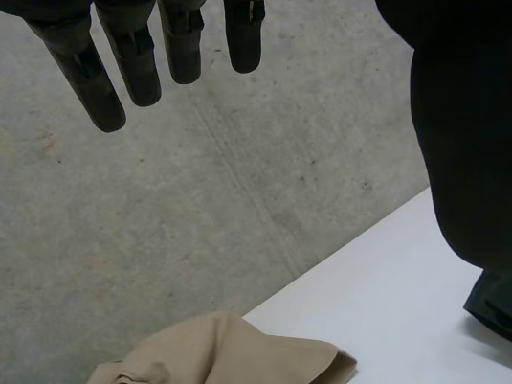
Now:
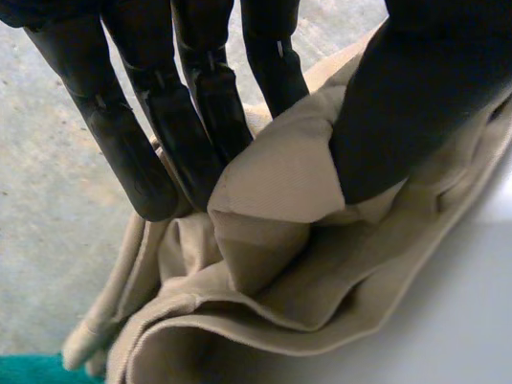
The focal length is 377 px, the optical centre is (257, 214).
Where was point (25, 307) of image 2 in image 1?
[19, 365]
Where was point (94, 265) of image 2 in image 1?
[73, 352]
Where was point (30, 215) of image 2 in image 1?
[48, 307]
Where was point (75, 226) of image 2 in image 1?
[73, 323]
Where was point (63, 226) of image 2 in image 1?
[65, 320]
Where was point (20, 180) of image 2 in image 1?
[52, 282]
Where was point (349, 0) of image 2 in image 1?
[323, 224]
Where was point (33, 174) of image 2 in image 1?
[62, 281]
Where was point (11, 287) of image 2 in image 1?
[16, 349]
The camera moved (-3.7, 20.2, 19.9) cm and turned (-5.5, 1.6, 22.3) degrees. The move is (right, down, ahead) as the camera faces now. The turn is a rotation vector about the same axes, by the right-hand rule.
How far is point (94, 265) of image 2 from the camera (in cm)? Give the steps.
In image 1: (73, 352)
Lens distortion: small
Without the rotation = (73, 352) rotated by (5.5, -1.6, -22.3) degrees = (125, 374)
Disparity in y = 374 − 265 = 109 px
Pixels from centre = 374 − 214 = 160 px
Depth = (focal length × move down − pixels from centre × move ahead) ÷ disparity = (377 × 20.2 − 160 × 19.9) ÷ 109 = (7615.4 − 3184) ÷ 109 = 4431.4 ÷ 109 = 40.7 cm
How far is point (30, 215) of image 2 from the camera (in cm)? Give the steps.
In image 1: (48, 307)
Lens distortion: small
Without the rotation = (48, 307) rotated by (5.5, -1.6, -22.3) degrees = (84, 344)
Disparity in y = 344 − 215 = 129 px
Pixels from centre = 344 − 214 = 130 px
Depth = (focal length × move down − pixels from centre × move ahead) ÷ disparity = (377 × 20.2 − 130 × 19.9) ÷ 129 = (7615.4 − 2587) ÷ 129 = 5028.4 ÷ 129 = 39.0 cm
